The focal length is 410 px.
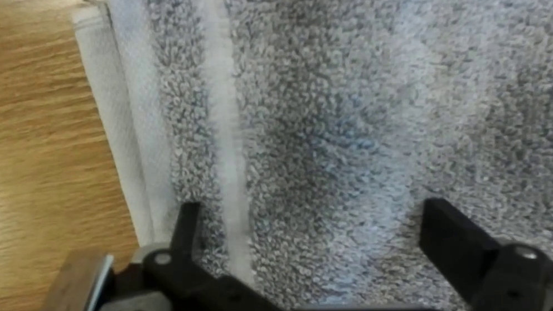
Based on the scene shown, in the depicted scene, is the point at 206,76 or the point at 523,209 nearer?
the point at 206,76

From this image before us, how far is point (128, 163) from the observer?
0.518 ft

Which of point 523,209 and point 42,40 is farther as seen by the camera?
point 523,209

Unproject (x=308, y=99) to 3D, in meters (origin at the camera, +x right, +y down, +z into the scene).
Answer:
(0.012, -0.021, 0.155)

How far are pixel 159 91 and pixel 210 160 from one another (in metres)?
0.032

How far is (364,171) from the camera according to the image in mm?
163

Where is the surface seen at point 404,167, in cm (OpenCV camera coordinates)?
(5.0, 0.5, 16.5)

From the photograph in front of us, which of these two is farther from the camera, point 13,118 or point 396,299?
point 396,299

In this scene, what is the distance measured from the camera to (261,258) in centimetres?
16.8

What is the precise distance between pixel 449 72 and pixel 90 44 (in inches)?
5.22

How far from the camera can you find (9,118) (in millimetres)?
150

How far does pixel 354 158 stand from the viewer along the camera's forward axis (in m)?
0.162

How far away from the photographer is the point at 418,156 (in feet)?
0.539

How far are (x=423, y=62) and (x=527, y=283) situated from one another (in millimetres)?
86

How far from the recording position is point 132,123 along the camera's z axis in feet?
0.503

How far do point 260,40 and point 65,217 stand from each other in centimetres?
10.5

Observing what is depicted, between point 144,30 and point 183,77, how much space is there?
0.021m

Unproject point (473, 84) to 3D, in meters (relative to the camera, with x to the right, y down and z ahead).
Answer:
(0.073, -0.026, 0.160)

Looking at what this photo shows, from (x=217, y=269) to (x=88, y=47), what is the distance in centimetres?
10.0

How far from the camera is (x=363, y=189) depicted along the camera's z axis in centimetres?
16.5

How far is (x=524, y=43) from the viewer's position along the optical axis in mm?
158
